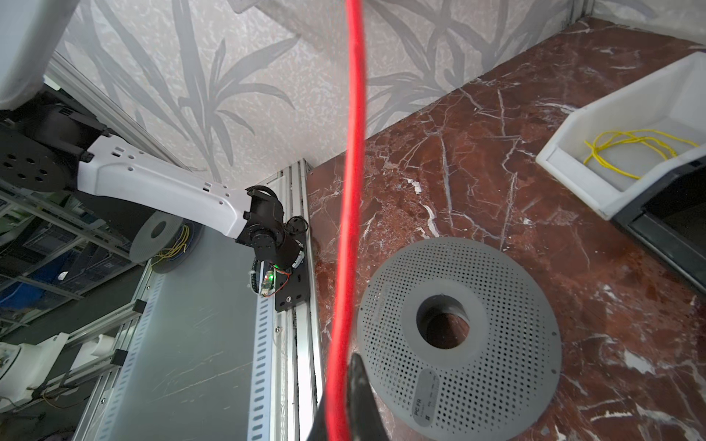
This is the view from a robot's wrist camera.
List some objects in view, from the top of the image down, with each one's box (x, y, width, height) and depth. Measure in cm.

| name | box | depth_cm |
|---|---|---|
| yellow cable | [583, 129, 116, 51] | 34.9 |
| yellow cable | [151, 224, 39, 42] | 71.1 |
| gray perforated spool | [357, 237, 204, 204] | 22.4 |
| black plastic bin | [59, 271, 45, 22] | 261.3 |

